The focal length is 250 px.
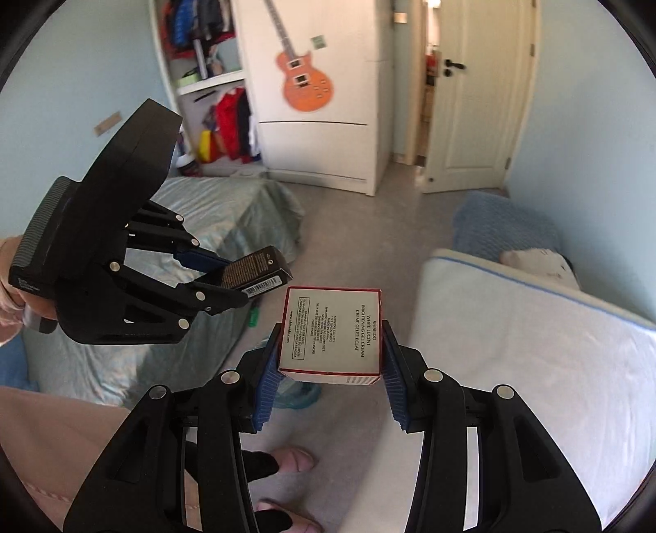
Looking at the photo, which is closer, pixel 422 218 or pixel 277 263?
pixel 277 263

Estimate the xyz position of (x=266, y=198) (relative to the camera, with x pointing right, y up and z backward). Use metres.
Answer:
(-0.248, 0.267, -0.915)

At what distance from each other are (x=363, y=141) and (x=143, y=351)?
4.462 ft

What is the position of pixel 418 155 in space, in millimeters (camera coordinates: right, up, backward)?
(681, 885, -1752)

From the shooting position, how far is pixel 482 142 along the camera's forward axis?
1247mm

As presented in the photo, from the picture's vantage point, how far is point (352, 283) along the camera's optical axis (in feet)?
3.631

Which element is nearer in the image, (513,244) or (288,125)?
(513,244)

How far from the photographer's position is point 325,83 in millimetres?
1043

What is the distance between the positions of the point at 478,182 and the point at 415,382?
6.052 feet

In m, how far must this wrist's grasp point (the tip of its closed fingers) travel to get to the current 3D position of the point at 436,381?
0.068

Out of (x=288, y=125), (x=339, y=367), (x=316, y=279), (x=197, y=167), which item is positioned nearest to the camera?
(x=339, y=367)

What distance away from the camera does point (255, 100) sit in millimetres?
1217

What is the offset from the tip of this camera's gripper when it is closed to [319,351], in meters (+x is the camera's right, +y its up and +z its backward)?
(-0.006, 0.003, 0.033)

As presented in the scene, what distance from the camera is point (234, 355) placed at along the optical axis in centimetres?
90.5

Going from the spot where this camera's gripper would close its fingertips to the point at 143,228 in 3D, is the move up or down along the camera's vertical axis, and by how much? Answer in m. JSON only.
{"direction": "up", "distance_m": 0.064}

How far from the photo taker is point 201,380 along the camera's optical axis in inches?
29.68

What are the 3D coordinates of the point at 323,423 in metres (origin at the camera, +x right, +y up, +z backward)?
(-0.028, -0.532, -0.745)

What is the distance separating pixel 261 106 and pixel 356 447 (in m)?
1.732

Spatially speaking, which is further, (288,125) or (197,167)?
(197,167)

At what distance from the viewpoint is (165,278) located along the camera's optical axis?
638 mm

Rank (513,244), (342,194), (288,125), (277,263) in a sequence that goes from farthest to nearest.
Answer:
(342,194), (288,125), (513,244), (277,263)

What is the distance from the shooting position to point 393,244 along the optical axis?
1.240 m

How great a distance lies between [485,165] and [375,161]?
81.3 cm

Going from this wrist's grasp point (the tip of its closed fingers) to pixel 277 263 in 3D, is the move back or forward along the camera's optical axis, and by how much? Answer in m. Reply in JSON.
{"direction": "forward", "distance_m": 0.041}

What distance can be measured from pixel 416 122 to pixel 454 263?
1.621 m

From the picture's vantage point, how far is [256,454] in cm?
56.3

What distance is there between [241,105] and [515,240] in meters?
1.740
